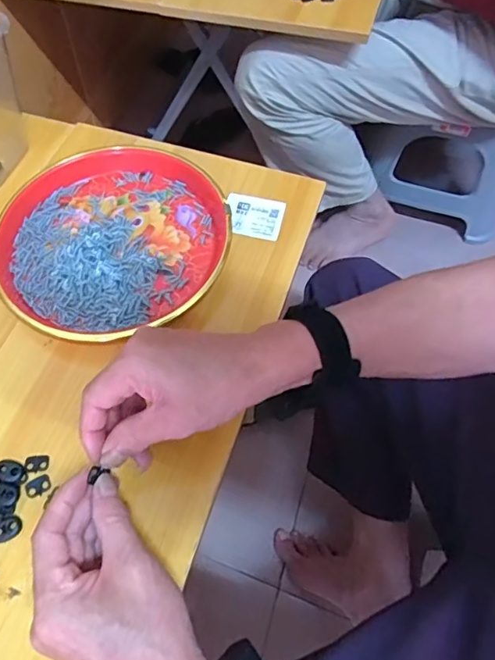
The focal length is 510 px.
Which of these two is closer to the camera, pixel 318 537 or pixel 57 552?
pixel 57 552

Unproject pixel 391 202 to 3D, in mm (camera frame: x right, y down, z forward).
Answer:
(285, -258, 1035)

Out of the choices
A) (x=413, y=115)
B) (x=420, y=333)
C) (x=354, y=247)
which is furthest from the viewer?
(x=354, y=247)

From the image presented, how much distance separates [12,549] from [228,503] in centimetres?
50.5

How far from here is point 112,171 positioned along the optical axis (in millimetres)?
508

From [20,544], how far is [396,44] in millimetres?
731

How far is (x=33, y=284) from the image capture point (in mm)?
445

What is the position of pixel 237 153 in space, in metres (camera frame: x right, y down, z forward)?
(-0.024, -0.420, 1.174)

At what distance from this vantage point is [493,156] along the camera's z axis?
3.709 ft

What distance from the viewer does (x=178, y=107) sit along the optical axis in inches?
38.36

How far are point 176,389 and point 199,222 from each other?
21.9 cm

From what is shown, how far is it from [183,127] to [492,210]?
0.737 metres

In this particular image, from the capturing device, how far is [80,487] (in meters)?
0.329

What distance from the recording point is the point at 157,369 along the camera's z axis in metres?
0.317

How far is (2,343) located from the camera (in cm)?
42.8

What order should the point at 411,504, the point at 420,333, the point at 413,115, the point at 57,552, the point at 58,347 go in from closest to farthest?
1. the point at 57,552
2. the point at 420,333
3. the point at 58,347
4. the point at 411,504
5. the point at 413,115

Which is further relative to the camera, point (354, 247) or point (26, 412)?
point (354, 247)

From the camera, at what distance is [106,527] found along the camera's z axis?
0.321 m

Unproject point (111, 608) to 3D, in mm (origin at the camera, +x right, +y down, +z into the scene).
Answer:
(-76, 150, 291)

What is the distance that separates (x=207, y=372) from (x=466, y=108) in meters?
0.645

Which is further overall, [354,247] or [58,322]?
[354,247]

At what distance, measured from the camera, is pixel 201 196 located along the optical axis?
0.499m

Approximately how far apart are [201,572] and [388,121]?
2.418 feet
